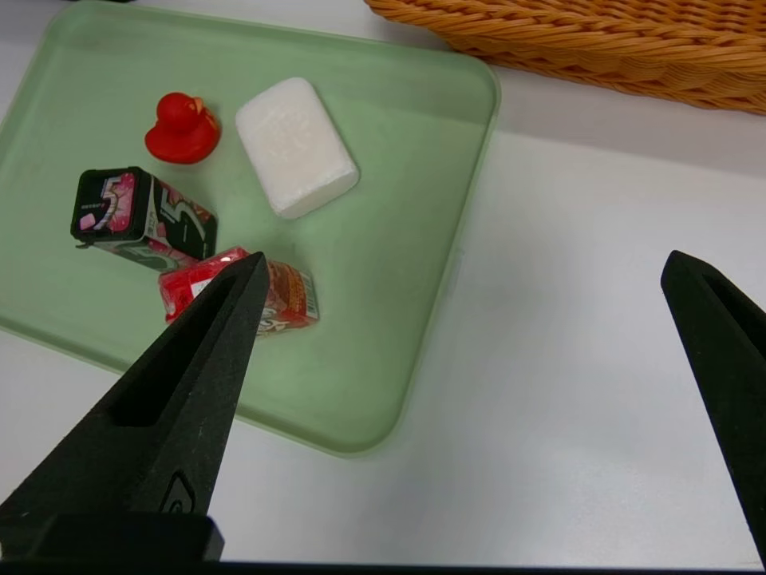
Measured end to end, the white block is approximately 88 mm.
The width of the white block is 58 mm.
Along the camera's viewing axis, the white block is 328 mm out.
